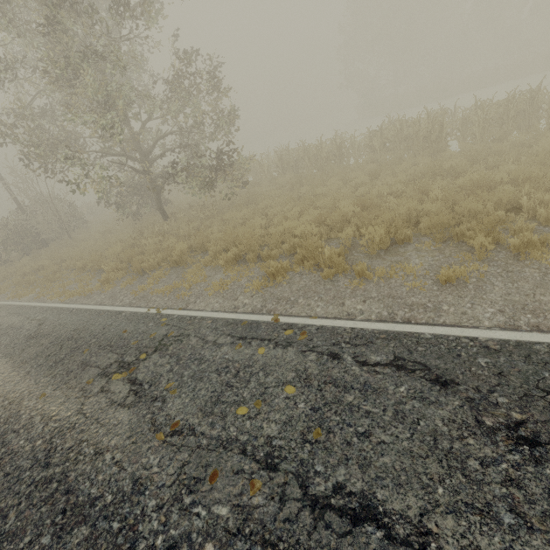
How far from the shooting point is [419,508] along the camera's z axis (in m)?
2.28

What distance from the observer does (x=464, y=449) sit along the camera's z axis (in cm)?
255

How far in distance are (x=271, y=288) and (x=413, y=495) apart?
4557 mm

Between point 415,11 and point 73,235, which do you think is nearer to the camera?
point 73,235

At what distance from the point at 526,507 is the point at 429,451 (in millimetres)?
682

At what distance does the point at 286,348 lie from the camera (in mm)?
4379

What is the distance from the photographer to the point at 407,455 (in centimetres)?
264

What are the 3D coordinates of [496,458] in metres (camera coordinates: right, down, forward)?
(1.92, 1.59, 2.43)

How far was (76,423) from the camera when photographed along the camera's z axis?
4190 mm

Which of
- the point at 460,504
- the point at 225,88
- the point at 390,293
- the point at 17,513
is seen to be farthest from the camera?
the point at 225,88

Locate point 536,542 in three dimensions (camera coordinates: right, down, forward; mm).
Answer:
(1820, 1865, 1955)

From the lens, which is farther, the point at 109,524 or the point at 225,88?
the point at 225,88

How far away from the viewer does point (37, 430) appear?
14.1 ft

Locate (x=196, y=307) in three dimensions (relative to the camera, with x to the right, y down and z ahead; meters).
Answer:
(-1.88, 0.78, 6.66)

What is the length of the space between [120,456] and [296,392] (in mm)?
2359

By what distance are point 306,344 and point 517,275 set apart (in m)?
3.61

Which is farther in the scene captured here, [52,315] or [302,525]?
[52,315]

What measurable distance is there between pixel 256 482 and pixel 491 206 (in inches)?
289

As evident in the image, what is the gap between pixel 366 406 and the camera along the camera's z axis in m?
3.18

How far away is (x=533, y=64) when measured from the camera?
85.4 feet

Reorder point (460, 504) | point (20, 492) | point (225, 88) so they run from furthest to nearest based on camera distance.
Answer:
point (225, 88), point (20, 492), point (460, 504)
